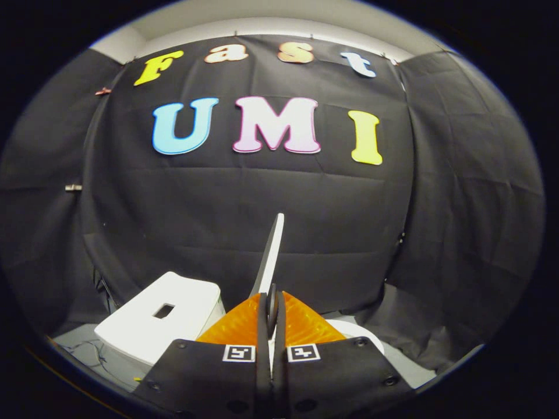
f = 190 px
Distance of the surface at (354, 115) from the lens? 733 mm.
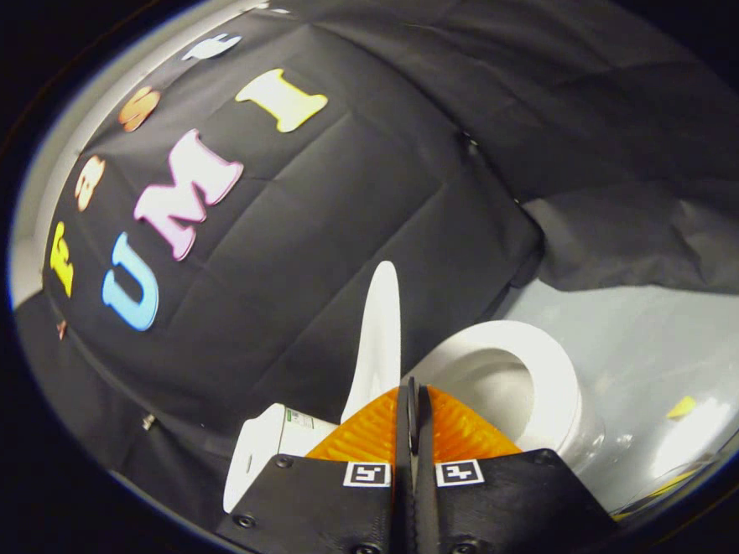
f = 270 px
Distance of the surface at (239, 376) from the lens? 798 mm.
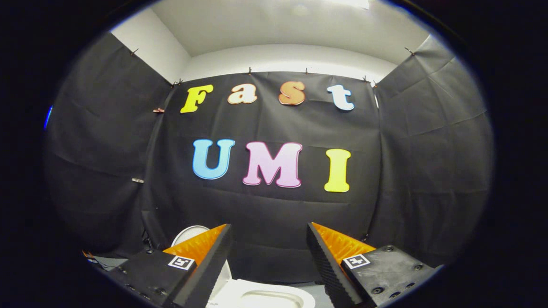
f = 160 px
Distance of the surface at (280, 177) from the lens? 888 mm.
